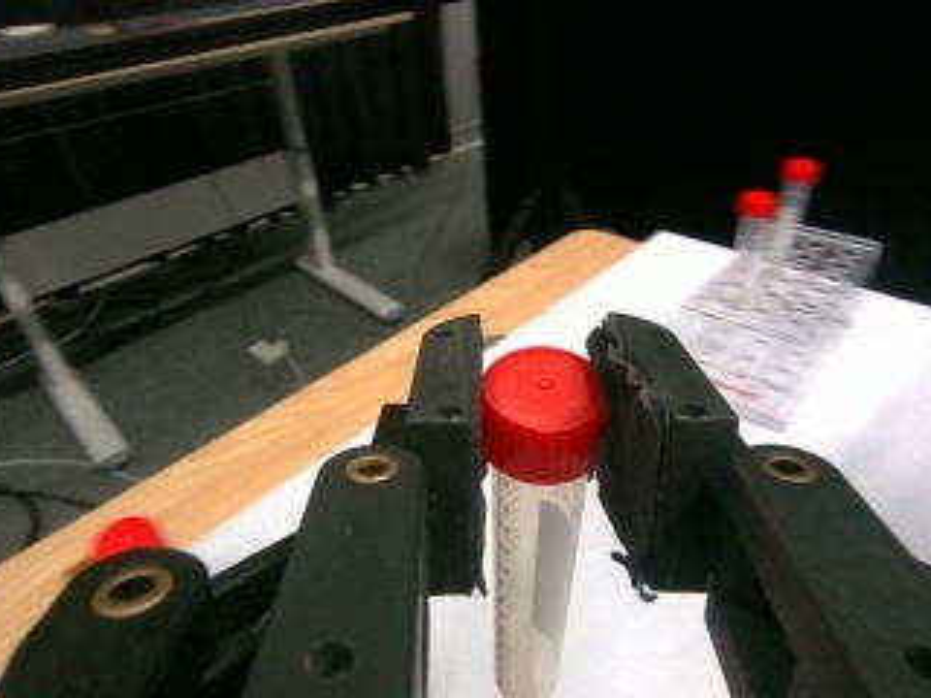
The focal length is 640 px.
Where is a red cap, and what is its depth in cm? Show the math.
Position in the image: (539, 385)
Edges: (544, 347), (544, 484)
Span in pixels = 484 − 347 = 137 px
Real span ≈ 1.9 cm
Distance from the camera = focal length × real span ÷ span in pixels = 640 × 1.9 ÷ 137 = 8.9 cm
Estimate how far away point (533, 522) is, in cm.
9.3
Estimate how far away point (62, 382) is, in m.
1.485
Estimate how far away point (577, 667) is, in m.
0.294
